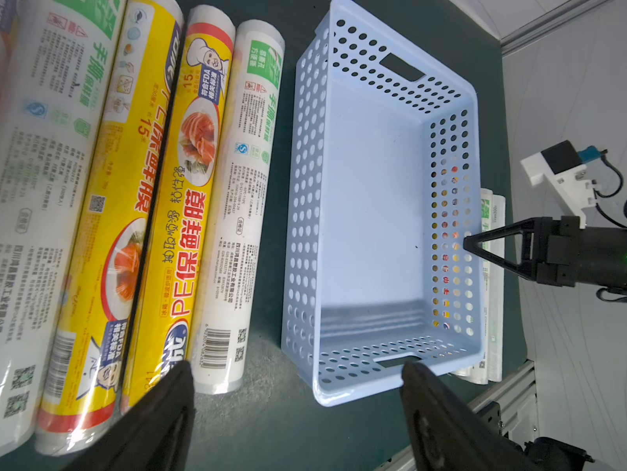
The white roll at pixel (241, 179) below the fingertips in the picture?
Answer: no
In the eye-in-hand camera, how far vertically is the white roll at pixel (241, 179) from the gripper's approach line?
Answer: 2.4cm up
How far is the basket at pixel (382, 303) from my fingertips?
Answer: 28.6cm
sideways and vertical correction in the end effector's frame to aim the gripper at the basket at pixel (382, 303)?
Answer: 10.9cm right, then 15.6cm down
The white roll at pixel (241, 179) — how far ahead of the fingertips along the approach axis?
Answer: 15.0cm
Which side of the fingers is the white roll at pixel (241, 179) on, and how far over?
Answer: 5.0cm left
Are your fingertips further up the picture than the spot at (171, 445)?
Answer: yes
